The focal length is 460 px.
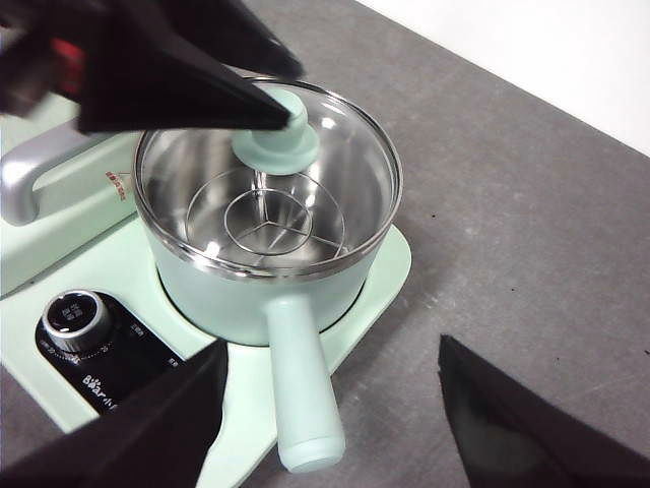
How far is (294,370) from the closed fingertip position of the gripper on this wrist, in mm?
110

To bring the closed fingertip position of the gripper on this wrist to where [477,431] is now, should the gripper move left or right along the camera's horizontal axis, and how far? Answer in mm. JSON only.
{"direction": "right", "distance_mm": 29}

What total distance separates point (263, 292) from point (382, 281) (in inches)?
5.03

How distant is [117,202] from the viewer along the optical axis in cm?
32.0

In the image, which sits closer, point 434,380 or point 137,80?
point 137,80

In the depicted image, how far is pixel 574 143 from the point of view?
22.72 inches

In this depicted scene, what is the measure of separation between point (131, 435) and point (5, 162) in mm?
259

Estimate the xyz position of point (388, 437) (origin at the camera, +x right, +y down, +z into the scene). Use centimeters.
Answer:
(4.0, 14.1, 33.2)

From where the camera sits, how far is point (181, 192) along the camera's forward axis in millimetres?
297

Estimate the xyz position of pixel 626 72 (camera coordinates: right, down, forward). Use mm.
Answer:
(348, -202, 545)

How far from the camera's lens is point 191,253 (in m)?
0.232

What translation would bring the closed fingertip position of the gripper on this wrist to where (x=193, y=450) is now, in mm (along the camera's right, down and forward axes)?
(-31, 15, -25)

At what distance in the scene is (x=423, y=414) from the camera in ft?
1.136

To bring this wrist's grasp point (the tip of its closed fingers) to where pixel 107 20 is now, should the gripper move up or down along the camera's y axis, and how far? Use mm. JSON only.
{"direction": "up", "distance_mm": 104}

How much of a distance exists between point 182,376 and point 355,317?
0.231m

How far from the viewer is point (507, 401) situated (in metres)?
0.086

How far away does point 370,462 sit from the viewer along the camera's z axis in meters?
0.321

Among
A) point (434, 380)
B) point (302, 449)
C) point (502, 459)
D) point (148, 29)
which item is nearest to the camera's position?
point (502, 459)

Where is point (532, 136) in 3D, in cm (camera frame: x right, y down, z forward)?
(24.8, -13.1, 57.3)

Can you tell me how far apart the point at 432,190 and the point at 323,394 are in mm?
319

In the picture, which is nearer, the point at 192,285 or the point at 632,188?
the point at 192,285

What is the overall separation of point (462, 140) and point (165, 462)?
0.524 m

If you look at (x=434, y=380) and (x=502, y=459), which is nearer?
(x=502, y=459)

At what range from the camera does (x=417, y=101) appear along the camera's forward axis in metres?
0.580

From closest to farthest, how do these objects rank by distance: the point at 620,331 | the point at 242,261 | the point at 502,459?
the point at 502,459
the point at 242,261
the point at 620,331

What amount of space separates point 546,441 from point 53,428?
32.6 centimetres

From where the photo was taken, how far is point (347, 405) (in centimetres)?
34.1
